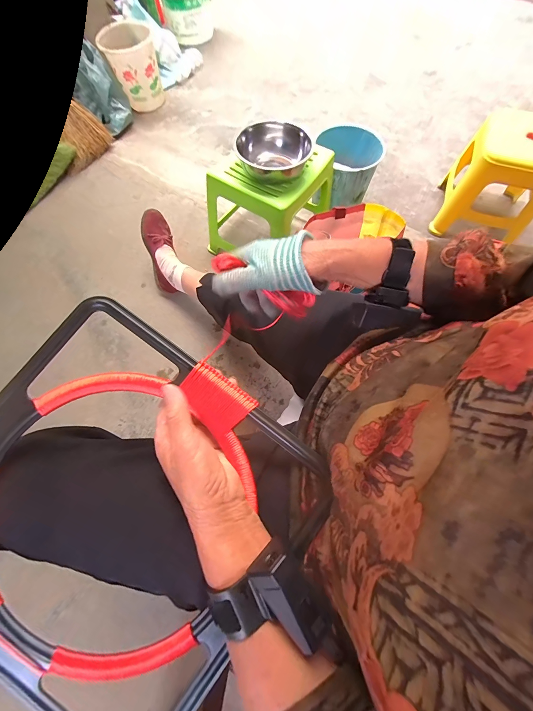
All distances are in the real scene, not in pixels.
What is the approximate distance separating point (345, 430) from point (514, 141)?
3.504 ft

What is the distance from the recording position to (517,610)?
4.62 inches

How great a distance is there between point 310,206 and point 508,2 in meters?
1.564

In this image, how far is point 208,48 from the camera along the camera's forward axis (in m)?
1.503

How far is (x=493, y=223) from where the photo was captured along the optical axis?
0.927 meters

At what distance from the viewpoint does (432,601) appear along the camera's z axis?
0.139 meters

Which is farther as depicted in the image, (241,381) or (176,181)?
(176,181)

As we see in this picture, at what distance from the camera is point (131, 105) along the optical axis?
1.334 metres

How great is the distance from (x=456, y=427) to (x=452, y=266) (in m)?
0.199

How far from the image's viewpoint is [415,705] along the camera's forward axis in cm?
12.6

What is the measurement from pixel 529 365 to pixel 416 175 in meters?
1.267

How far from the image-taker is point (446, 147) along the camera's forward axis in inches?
45.61

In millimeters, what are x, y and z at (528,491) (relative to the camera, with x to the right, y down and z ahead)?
(122, 63, 136)

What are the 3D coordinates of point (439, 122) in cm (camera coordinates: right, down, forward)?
(73.0, -98.1, 123.1)

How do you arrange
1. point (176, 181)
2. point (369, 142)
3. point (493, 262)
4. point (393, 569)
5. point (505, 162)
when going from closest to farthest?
point (393, 569) < point (493, 262) < point (505, 162) < point (369, 142) < point (176, 181)

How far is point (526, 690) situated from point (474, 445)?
0.095m

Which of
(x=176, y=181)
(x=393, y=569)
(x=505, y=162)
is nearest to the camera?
(x=393, y=569)

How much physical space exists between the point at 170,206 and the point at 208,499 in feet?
3.800

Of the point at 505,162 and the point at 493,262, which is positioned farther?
the point at 505,162

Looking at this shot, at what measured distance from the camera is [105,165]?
1200mm

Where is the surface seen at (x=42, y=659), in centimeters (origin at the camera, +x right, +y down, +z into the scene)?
(-20.8, 28.2, 27.1)

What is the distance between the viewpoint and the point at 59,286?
95.7 centimetres

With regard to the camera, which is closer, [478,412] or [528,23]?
[478,412]
